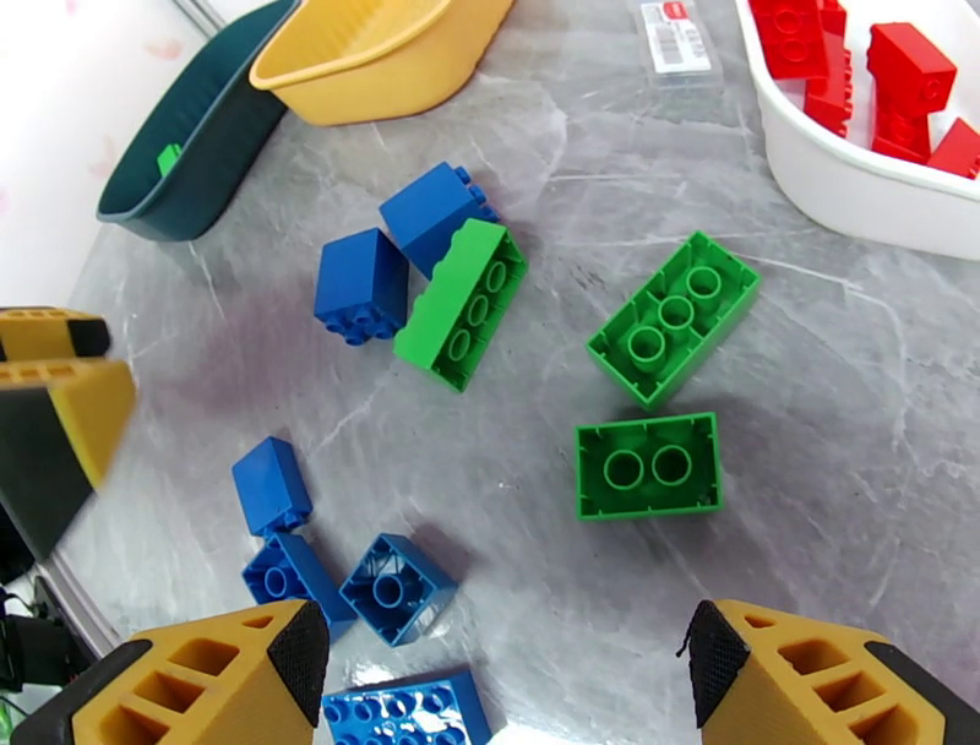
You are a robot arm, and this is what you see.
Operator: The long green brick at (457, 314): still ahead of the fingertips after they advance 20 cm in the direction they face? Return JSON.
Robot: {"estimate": false}
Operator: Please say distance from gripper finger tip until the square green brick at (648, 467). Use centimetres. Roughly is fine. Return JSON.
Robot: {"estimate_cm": 9}
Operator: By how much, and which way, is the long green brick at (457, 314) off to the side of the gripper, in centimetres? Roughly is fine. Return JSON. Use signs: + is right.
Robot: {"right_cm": -2}
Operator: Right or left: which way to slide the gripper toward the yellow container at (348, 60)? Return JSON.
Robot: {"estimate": "left"}
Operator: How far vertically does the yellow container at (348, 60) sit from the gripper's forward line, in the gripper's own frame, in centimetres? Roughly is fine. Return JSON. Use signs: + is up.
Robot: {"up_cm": 13}
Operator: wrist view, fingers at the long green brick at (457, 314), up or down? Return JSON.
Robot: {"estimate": "up"}
